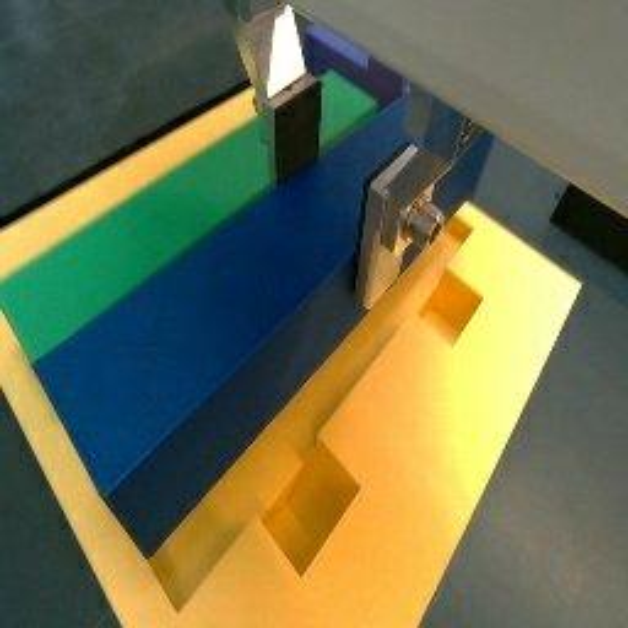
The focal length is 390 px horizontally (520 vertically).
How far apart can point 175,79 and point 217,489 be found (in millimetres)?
283

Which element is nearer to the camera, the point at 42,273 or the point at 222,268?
the point at 222,268

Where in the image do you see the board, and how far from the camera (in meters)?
[504, 332], 0.186 meters

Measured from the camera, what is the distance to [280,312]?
111mm

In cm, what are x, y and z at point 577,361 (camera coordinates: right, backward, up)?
(17.6, -24.8, -2.2)

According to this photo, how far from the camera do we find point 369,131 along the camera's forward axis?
0.160m

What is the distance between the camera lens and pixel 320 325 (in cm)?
12.7

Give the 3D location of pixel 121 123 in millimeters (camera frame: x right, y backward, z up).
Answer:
(-149, -306, 116)

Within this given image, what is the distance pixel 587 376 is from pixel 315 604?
0.216 meters

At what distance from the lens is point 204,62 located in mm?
346

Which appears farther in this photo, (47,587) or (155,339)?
(47,587)

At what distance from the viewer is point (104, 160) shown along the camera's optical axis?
299 millimetres

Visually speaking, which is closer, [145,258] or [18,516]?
[145,258]

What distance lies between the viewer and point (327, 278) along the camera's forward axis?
0.118 m

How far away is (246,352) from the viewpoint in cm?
10.4

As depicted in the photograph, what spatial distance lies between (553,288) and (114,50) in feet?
1.100

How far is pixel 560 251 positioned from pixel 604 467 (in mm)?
136

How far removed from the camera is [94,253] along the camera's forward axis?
0.155 meters
